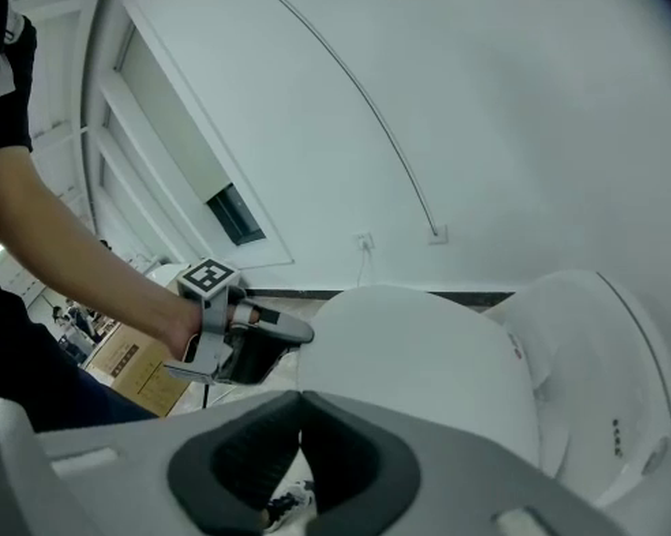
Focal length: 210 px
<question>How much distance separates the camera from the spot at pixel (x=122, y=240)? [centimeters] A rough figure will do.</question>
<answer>263 centimeters</answer>
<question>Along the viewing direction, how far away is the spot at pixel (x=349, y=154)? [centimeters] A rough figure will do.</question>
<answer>82 centimeters</answer>
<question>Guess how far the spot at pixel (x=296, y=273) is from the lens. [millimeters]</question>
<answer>1441 millimeters</answer>
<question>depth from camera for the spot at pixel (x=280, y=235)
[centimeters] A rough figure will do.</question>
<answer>127 centimeters</answer>
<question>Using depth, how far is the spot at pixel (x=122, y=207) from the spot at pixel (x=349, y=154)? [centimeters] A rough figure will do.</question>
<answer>387 centimeters</answer>
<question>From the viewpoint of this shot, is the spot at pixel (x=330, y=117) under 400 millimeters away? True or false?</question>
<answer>false</answer>
